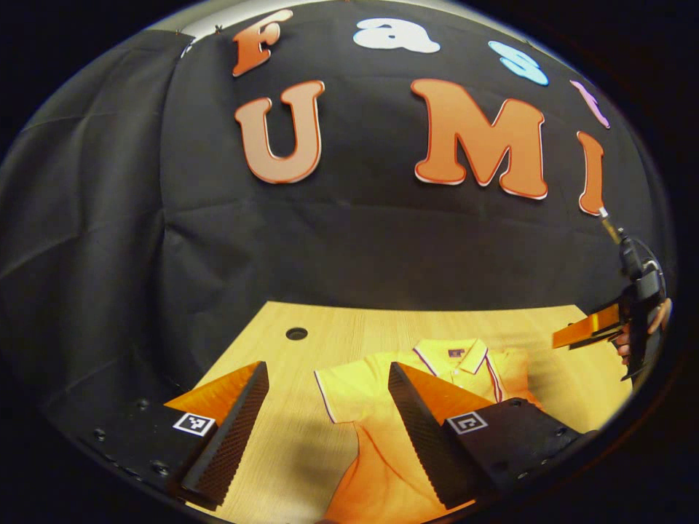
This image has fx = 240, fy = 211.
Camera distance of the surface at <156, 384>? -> Around 18.1 inches
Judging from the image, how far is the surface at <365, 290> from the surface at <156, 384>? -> Around 31.2 inches
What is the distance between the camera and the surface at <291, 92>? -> Around 16.6 inches
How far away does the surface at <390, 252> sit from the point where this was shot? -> Around 24.5 inches
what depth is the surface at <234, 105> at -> Around 17.5 inches
